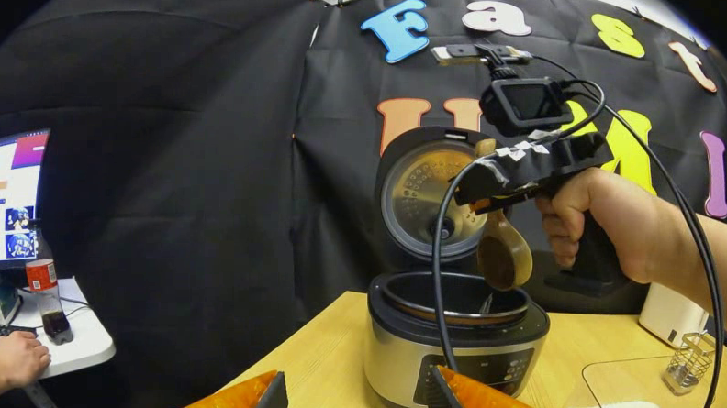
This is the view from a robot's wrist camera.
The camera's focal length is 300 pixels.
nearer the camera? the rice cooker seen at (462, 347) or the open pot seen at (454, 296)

rice cooker

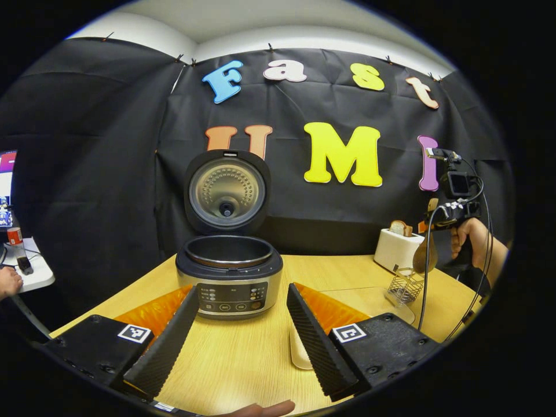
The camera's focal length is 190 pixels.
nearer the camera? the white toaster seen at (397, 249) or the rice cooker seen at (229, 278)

rice cooker

